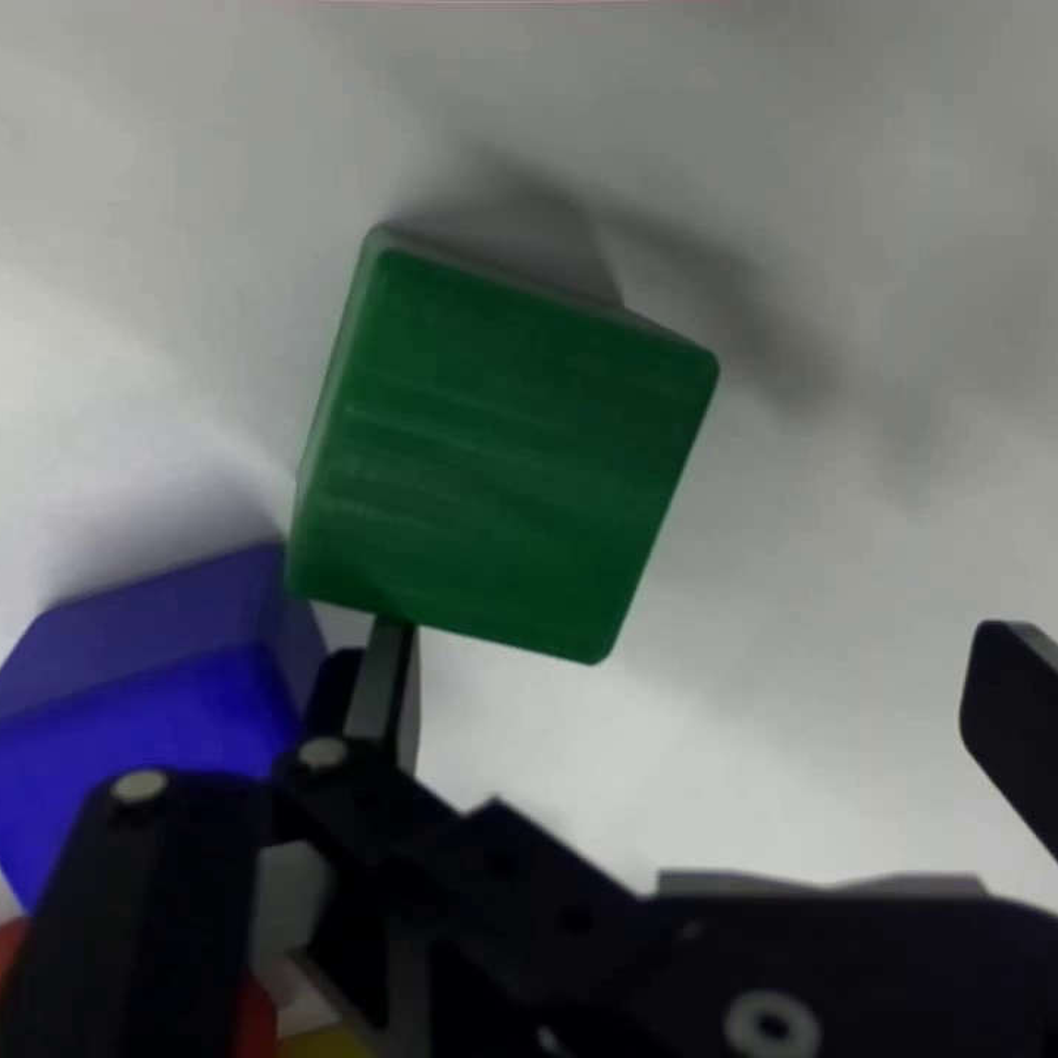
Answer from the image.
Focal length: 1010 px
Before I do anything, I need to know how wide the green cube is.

The true width of the green cube is 5.1 centimeters.

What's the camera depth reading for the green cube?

Looking through the camera, the green cube is about 13.9 centimeters away.

